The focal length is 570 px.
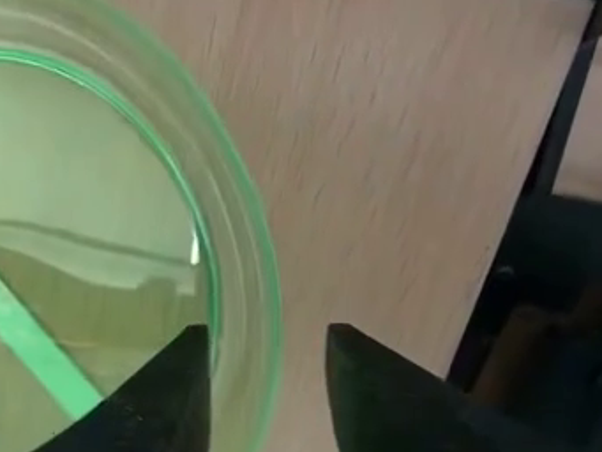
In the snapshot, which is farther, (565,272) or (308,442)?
(565,272)

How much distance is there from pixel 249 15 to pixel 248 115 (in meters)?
0.022

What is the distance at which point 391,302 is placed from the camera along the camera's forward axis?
0.467ft

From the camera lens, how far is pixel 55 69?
0.136 metres

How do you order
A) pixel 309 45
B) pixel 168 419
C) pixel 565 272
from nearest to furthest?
pixel 168 419
pixel 309 45
pixel 565 272

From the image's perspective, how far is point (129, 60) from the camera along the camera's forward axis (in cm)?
13.6

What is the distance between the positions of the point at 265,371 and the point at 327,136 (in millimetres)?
62

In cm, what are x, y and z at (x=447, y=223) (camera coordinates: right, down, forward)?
(3.3, 0.0, 13.8)

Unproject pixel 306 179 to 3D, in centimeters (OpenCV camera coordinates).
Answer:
(0.1, -1.1, 13.8)

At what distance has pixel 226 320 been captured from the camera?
14.4 centimetres

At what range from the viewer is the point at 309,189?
0.139m

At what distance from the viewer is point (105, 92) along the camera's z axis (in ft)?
0.448

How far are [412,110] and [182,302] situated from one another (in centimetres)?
7.1

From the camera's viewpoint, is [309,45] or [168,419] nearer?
[168,419]

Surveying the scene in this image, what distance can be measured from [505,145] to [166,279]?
0.275 ft

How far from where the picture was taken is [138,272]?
14.2 centimetres

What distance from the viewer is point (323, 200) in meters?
0.139

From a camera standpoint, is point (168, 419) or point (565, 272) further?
point (565, 272)

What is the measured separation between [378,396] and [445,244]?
0.064 metres

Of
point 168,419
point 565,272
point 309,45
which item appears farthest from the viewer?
point 565,272

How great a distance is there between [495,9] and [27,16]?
107mm

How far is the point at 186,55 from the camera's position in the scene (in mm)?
135

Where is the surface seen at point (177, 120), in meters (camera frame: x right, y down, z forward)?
(-0.030, -0.025, 0.137)
